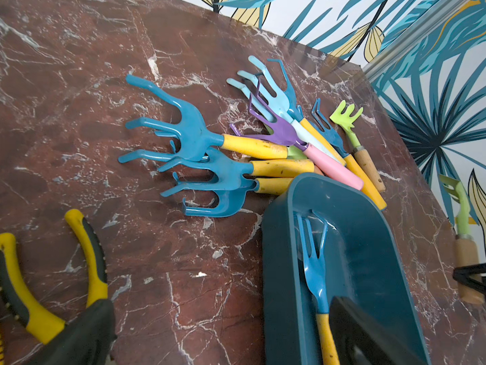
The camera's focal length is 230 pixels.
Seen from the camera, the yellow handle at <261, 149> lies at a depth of 30.1 centimeters.
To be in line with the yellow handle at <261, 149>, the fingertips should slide 5.3 centimeters right.
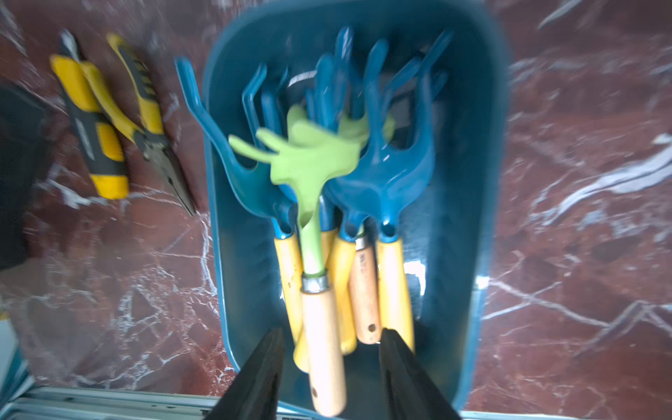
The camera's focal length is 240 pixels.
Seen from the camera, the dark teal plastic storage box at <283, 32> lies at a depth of 13.8 centimeters.
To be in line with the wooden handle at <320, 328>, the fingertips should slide 0.7 centimeters left.
